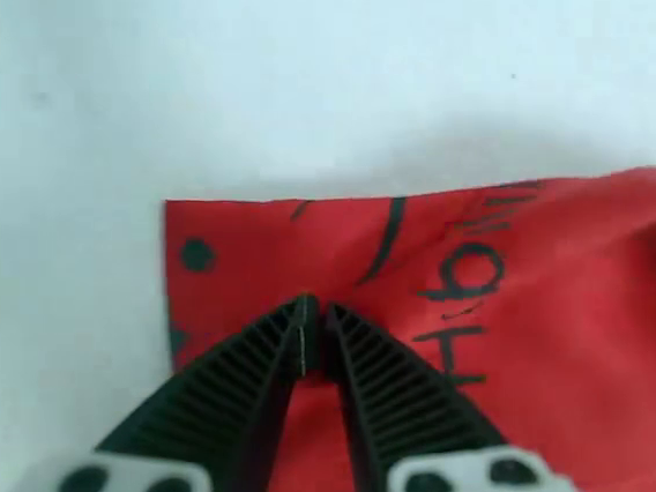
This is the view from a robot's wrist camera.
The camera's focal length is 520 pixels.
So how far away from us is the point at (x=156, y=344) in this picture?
167 millimeters
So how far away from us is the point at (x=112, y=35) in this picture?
153 millimeters
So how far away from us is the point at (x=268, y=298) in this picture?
147 millimeters
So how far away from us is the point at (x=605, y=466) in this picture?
132 millimeters
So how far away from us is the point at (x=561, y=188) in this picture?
128 millimeters
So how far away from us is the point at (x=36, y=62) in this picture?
159 millimeters
